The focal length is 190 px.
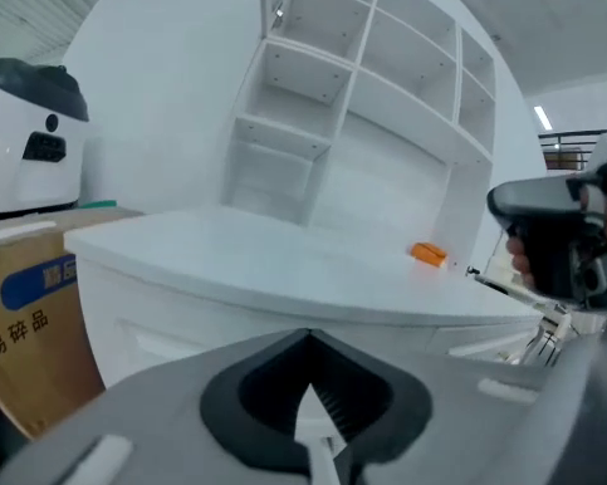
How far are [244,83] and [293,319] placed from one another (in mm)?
528

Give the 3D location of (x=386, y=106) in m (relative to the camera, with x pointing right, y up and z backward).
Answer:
(0.285, 0.467, -0.531)

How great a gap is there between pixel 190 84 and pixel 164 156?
0.965 feet

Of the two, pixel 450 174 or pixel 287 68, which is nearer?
pixel 287 68

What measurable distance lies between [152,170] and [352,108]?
2.588 ft

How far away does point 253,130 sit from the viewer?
45.6 centimetres

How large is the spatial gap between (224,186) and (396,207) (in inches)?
26.96

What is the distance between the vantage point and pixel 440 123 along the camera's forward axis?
1.633ft

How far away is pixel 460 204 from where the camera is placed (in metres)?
0.704

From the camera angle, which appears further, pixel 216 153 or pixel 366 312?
pixel 216 153

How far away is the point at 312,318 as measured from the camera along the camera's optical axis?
0.484 feet

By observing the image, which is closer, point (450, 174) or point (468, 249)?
point (468, 249)

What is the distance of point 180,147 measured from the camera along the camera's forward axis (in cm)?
57.2

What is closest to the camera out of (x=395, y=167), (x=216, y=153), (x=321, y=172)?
(x=216, y=153)

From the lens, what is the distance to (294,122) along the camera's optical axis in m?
0.621

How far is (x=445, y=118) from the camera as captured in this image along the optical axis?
0.476 metres

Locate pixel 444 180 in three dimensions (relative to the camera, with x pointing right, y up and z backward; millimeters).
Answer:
(697, 304, -782)

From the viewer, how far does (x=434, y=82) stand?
1.824ft

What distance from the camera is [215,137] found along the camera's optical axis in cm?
58.9

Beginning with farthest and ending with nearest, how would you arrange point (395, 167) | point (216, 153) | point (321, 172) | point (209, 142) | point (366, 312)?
point (395, 167) > point (209, 142) > point (321, 172) > point (216, 153) > point (366, 312)

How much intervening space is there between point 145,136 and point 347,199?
82.8cm

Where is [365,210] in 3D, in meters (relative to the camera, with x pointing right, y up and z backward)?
(0.252, 0.131, -0.747)

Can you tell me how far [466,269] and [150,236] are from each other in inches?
37.77
